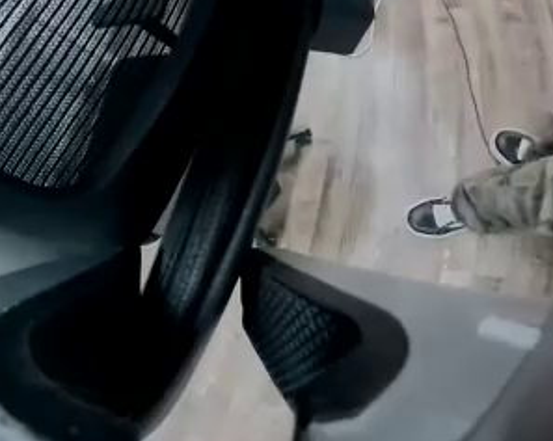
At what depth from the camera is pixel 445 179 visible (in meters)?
0.830

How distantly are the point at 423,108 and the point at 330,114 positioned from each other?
30.0 centimetres

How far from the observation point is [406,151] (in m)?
0.859

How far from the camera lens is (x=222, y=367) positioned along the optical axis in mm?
1016

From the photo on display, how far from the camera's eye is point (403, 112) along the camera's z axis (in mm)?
859

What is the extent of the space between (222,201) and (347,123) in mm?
901

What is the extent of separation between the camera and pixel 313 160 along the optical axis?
3.097 ft

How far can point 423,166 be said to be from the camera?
2.776 ft

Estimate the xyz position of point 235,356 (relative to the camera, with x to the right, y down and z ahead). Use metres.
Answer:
(-0.120, 0.475, 1.003)

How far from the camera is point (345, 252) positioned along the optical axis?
912 mm

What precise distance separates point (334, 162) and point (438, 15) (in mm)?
650

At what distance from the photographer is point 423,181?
84.9 centimetres

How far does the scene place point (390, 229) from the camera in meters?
0.876

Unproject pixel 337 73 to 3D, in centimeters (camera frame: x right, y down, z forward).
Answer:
(24.0, -49.5, 91.6)

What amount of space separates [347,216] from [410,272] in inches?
9.64

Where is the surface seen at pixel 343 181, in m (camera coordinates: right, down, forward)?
(0.212, -0.116, 0.915)
